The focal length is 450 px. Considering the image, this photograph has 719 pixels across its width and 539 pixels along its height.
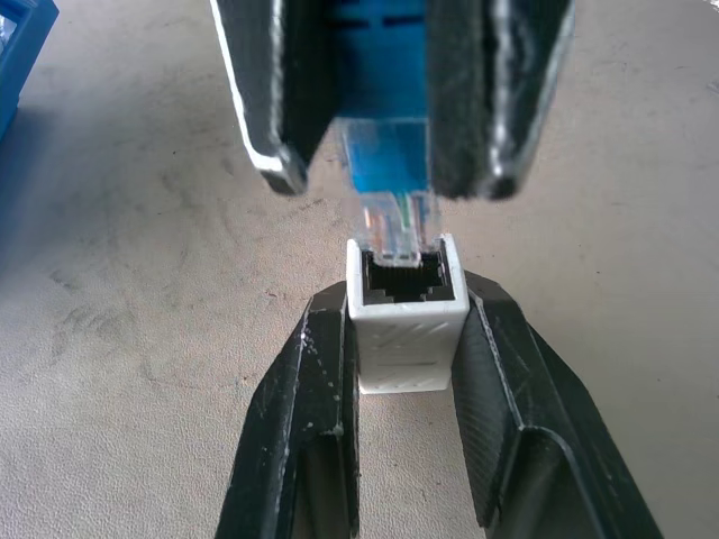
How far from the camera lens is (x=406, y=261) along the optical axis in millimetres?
85

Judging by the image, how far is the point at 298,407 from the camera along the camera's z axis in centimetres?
6.3

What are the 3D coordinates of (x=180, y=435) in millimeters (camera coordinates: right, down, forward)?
(-38, 35, 94)

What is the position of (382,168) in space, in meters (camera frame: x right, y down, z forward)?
(0.003, -0.014, 0.063)

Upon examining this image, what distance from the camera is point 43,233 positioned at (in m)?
0.13

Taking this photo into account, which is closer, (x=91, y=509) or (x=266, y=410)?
(x=266, y=410)

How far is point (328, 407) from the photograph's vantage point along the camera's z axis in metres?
0.06

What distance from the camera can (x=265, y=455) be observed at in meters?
0.06

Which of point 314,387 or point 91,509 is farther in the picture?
point 91,509

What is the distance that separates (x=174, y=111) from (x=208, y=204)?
1.86 inches

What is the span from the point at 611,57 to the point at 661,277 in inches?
3.46

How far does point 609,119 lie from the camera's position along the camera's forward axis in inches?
5.30

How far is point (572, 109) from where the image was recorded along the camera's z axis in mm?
138

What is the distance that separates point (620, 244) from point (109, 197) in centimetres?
14.6

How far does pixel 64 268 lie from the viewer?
0.399 ft

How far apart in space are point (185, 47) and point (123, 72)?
26mm

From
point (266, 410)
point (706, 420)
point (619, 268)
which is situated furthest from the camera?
point (619, 268)

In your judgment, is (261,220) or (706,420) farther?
(261,220)

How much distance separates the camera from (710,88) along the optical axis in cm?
14.0

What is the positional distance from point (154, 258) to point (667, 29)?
0.624 feet

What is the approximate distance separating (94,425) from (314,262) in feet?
0.20

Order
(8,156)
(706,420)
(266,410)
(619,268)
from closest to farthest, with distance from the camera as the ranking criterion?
(266,410) < (706,420) < (619,268) < (8,156)

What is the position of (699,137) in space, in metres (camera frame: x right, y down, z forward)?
(0.101, -0.040, 0.129)
